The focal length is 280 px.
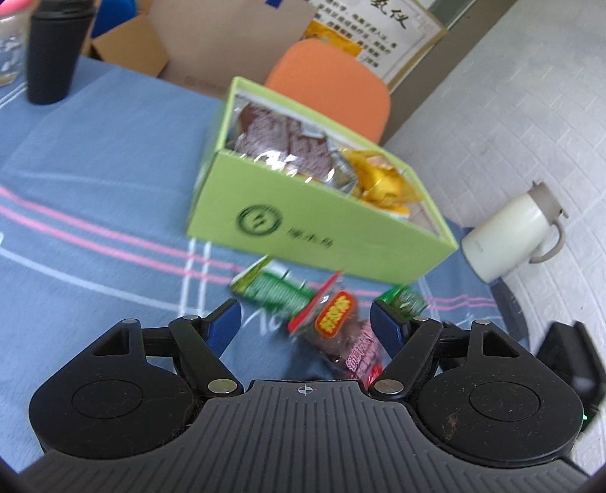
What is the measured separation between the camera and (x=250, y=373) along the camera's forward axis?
17.9 centimetres

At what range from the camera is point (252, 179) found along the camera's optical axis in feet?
0.611

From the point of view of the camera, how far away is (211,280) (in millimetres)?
208

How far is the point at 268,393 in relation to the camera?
0.058m

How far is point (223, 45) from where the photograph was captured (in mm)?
584

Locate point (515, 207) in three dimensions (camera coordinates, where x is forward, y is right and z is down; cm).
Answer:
(49.6, 45.0, -6.9)

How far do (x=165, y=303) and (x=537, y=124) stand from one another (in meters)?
0.925

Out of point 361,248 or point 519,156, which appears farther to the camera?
point 519,156

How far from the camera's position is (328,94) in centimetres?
64.7

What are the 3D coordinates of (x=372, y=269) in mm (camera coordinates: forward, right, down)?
(300, 68, 33)

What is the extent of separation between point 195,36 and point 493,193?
912mm

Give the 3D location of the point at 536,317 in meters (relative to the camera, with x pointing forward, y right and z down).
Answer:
(0.489, 0.537, 0.185)

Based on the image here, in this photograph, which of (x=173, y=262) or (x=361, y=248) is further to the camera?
(x=361, y=248)

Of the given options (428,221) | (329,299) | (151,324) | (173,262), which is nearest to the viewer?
(151,324)

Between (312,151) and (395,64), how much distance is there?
95.4 cm

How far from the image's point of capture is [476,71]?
779 mm

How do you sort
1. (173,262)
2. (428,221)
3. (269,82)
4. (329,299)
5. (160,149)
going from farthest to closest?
(269,82) > (428,221) > (160,149) > (329,299) > (173,262)

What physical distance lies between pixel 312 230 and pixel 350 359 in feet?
0.356

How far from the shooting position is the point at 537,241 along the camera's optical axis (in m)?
0.473

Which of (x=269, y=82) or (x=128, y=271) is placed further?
(x=269, y=82)

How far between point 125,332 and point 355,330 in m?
0.172

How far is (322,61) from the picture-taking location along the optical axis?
59.6 cm

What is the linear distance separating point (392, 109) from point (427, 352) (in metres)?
1.168
